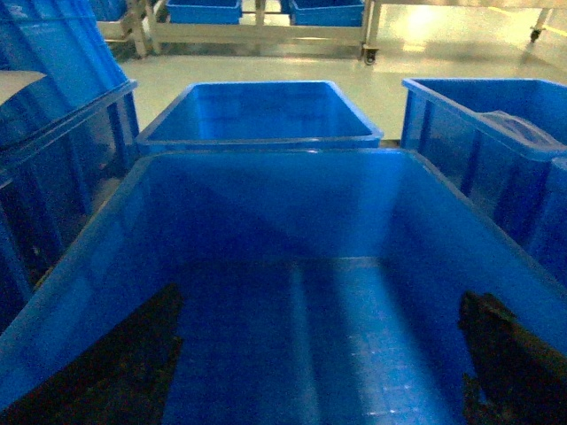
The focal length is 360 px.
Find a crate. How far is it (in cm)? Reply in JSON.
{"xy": [275, 114], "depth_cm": 82.8}
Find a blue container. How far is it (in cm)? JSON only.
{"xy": [323, 267], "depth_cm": 47.5}
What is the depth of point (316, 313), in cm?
41.0
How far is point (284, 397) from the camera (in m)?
0.325
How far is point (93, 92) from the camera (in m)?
0.611
